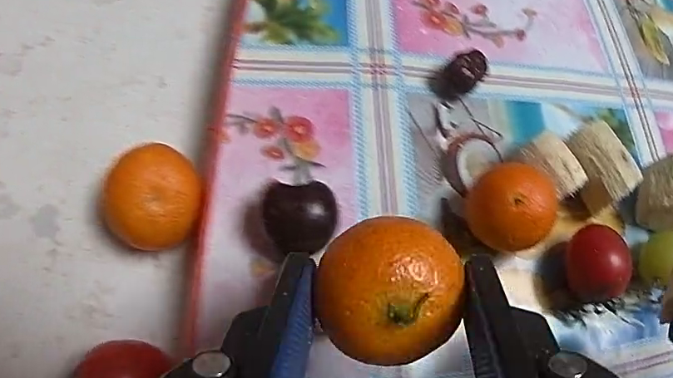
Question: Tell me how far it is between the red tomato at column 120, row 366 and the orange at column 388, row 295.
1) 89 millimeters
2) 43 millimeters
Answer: 1

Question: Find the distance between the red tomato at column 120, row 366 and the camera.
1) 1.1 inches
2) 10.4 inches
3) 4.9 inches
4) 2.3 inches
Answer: 3

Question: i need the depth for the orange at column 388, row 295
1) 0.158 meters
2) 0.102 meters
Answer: 2

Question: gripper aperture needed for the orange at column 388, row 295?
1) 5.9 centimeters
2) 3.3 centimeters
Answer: 2

